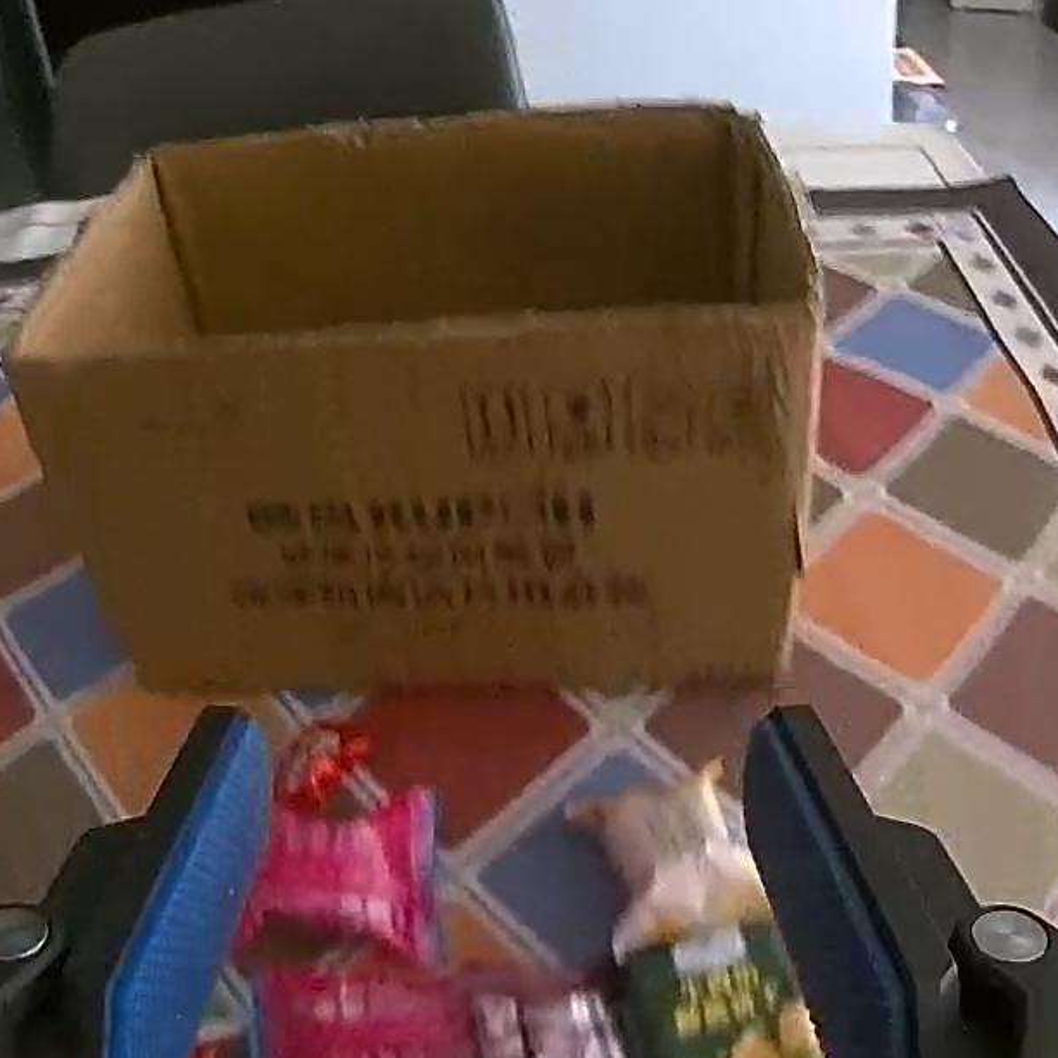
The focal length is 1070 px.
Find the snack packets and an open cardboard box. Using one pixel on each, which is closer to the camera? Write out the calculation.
Snack packets: pixel (494, 998), depth ≈ 25.7 cm
Open cardboard box: pixel (442, 446), depth ≈ 28.7 cm
Comparison: 25.7 < 28.7
Closer to the camera: snack packets
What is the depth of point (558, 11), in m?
1.393
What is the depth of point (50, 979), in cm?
7.3
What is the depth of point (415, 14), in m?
0.737
